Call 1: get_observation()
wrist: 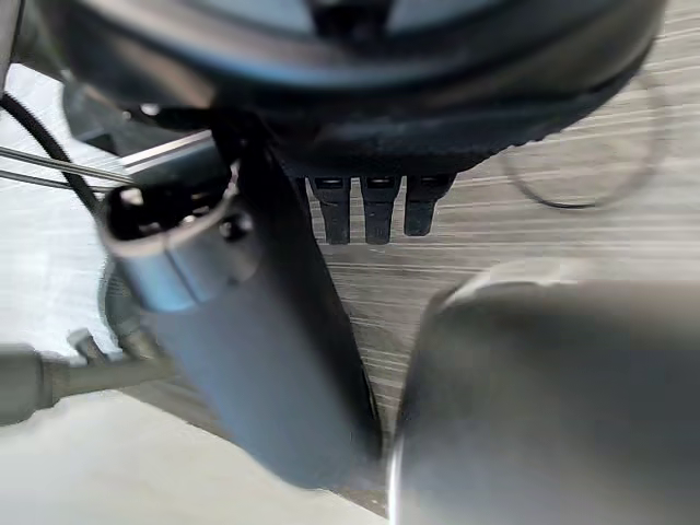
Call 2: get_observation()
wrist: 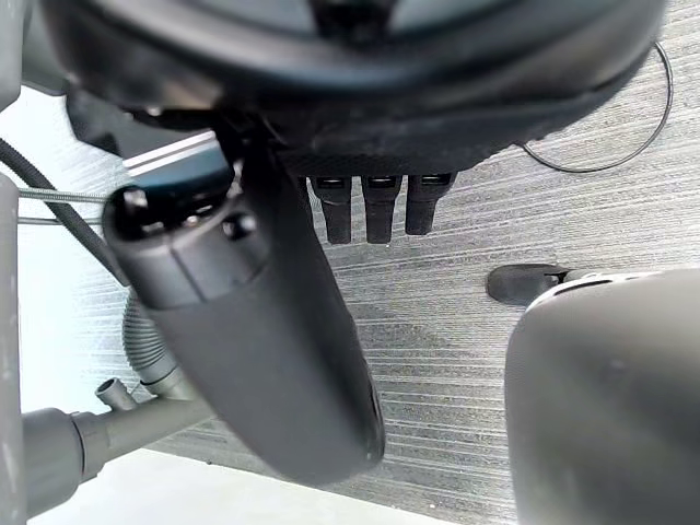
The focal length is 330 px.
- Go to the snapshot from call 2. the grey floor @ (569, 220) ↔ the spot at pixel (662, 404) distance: 544 mm
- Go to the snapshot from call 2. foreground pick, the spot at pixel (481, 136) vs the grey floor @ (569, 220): the spot at pixel (481, 136)
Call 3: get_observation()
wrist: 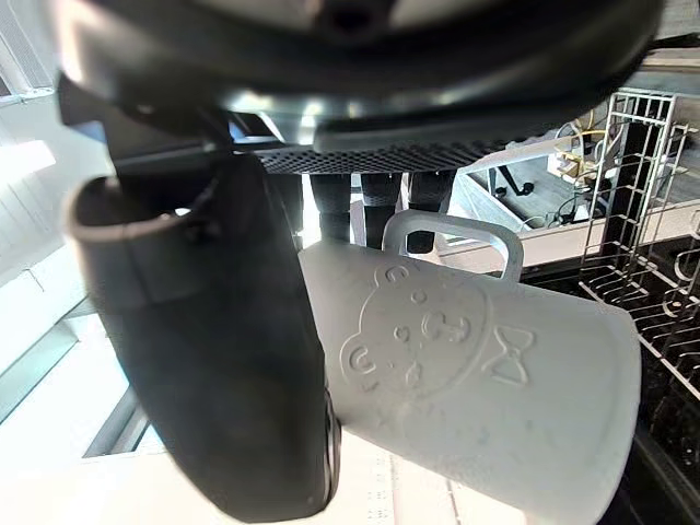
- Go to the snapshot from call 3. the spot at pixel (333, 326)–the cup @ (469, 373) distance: 39 mm
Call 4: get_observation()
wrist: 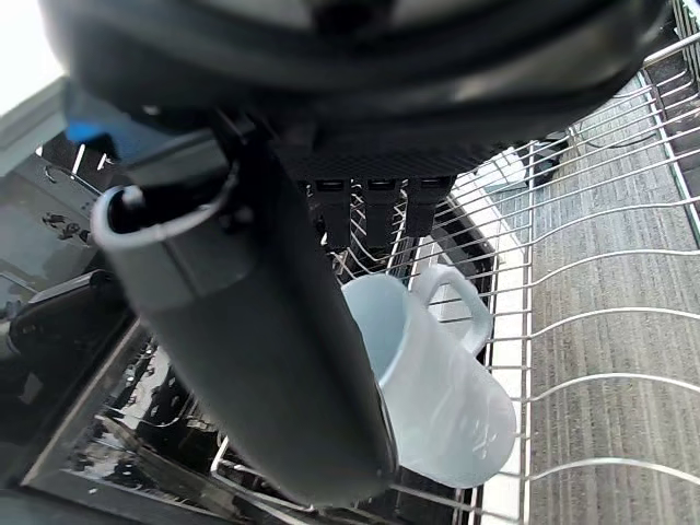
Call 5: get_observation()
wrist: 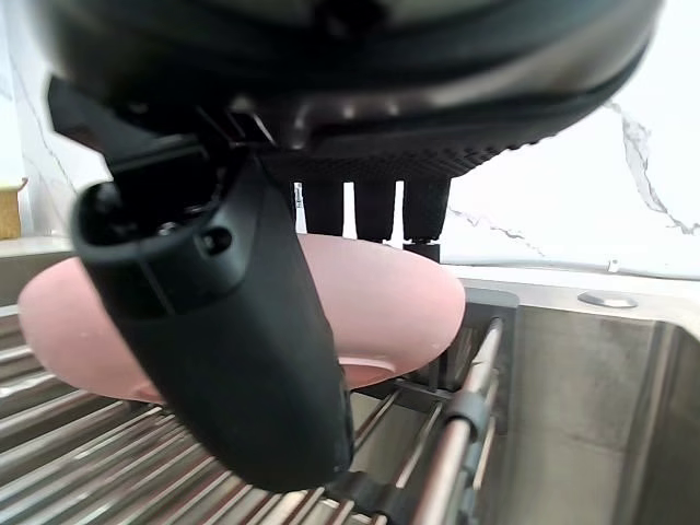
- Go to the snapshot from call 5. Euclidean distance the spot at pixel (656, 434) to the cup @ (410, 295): 154 mm
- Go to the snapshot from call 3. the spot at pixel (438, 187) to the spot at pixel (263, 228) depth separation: 77 mm
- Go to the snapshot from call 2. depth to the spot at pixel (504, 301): 572 mm
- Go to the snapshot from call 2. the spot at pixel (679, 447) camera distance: 82 mm
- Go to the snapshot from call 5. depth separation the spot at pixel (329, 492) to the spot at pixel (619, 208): 122 mm
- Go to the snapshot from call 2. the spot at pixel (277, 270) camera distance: 54 mm
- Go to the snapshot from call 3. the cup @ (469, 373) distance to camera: 79 mm
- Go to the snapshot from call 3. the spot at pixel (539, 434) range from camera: 71 mm
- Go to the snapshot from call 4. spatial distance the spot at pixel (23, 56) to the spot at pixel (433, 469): 376 mm
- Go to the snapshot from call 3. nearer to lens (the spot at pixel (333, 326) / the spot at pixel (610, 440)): the spot at pixel (610, 440)
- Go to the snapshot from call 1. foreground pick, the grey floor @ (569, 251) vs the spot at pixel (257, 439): the spot at pixel (257, 439)
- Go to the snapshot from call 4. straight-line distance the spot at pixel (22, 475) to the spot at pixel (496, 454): 266 mm
